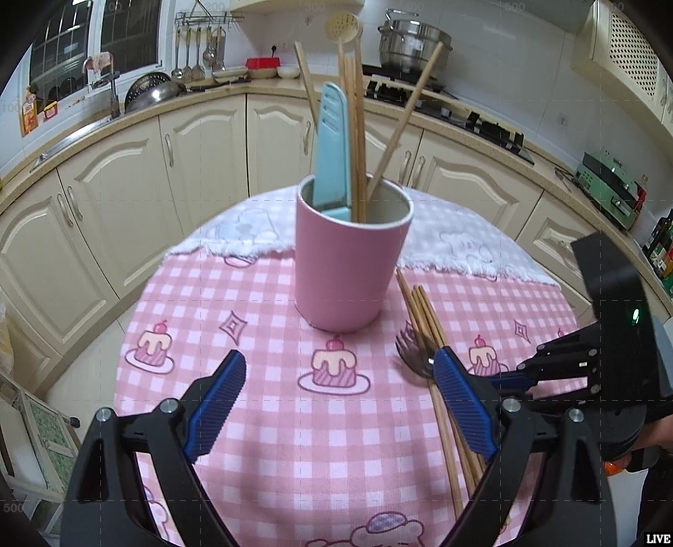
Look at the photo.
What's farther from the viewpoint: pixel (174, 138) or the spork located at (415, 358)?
pixel (174, 138)
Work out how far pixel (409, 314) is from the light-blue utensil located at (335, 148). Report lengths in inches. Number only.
6.4
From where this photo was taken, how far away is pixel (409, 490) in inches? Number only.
5.3
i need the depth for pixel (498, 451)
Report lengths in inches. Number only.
2.0
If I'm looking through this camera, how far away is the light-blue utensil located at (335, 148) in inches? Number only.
6.6
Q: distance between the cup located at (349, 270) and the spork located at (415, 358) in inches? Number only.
3.5
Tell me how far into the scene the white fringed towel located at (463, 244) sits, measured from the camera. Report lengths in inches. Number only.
13.0
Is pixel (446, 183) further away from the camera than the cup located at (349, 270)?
yes
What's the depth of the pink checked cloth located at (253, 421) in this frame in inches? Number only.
6.2
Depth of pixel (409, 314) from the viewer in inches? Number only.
9.5
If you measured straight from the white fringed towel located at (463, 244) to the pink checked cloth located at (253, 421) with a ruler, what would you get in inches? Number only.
12.9
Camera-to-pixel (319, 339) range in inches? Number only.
8.4
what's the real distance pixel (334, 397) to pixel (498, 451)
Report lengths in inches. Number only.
5.7
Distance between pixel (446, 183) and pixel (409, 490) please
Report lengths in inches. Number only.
31.5
